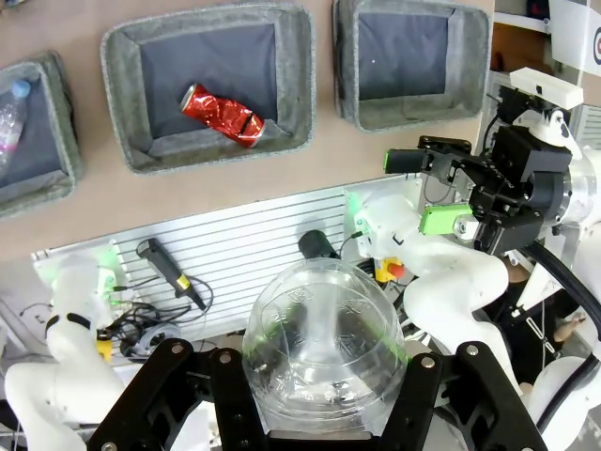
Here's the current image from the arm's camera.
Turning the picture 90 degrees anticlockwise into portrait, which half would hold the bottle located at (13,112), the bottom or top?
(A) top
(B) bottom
(B)
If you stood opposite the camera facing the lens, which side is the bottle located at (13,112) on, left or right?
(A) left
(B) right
(B)
